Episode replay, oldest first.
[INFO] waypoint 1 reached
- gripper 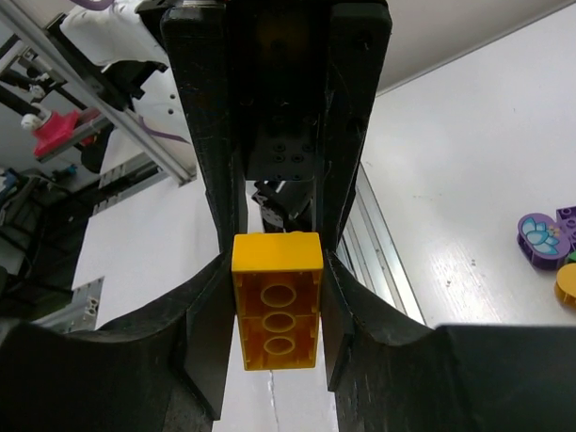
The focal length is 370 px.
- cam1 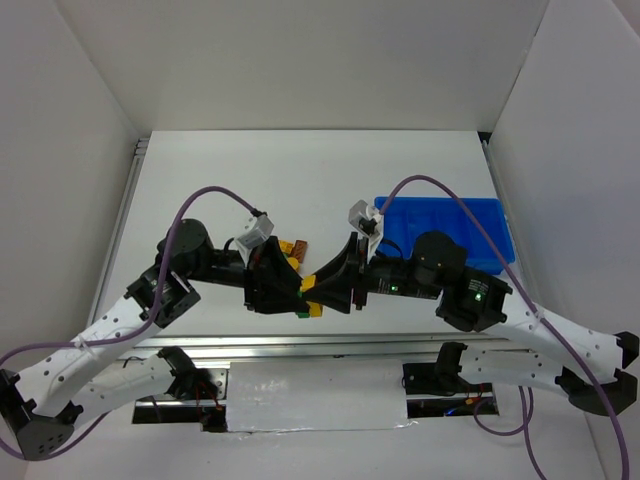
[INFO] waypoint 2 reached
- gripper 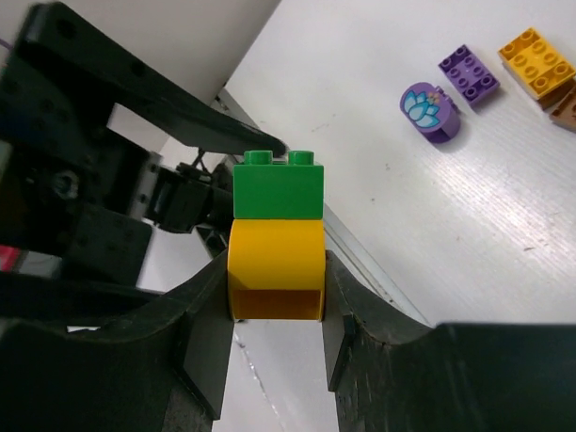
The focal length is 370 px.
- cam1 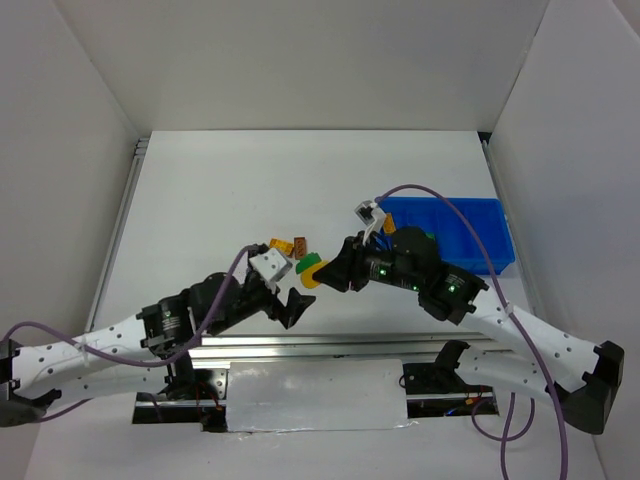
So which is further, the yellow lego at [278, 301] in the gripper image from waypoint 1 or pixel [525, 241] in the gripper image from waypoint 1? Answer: Pixel [525, 241] in the gripper image from waypoint 1.
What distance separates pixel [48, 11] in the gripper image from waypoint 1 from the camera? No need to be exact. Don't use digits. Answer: Twenty-one inches.
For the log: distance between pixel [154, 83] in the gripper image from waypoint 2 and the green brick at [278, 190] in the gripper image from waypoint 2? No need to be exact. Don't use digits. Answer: Four inches.
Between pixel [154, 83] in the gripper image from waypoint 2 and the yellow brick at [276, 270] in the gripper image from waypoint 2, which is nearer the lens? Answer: The yellow brick at [276, 270] in the gripper image from waypoint 2.
